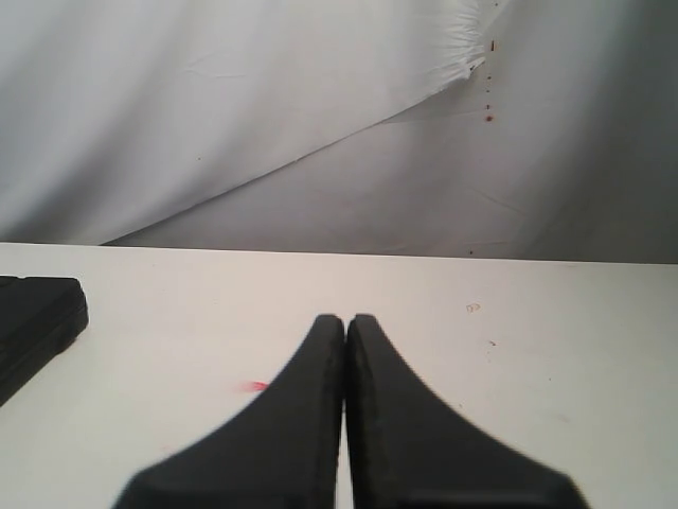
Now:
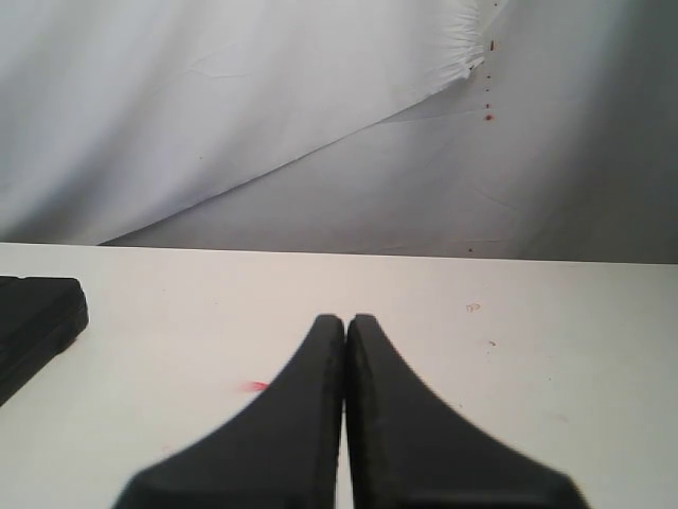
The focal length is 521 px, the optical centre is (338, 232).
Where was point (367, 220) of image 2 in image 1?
[367, 220]
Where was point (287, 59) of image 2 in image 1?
[287, 60]
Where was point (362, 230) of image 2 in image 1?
[363, 231]
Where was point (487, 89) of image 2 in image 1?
[488, 90]
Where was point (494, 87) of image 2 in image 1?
[494, 87]
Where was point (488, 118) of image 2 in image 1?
[489, 119]
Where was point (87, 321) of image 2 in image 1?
[87, 321]
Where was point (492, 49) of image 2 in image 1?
[492, 49]
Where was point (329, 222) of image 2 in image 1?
[330, 222]
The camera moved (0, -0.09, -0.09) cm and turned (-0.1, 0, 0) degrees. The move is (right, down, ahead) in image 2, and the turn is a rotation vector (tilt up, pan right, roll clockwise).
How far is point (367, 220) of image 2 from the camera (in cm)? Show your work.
In image 1: (367, 220)
Lens distortion: small
Without the rotation = (367, 220) rotated by (0.1, 0, 0) degrees = (367, 219)
Shift in y = 219 - 220 = -1 px, too small to triangulate
Estimated depth ~ 97.1 cm
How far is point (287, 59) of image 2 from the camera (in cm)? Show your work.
In image 1: (287, 60)
Lens distortion: small
Without the rotation = (287, 60) rotated by (0.1, 0, 0) degrees = (287, 59)
Shift in x = 287 - 287 = 0 px, too small to triangulate
Estimated depth ~ 86.4 cm
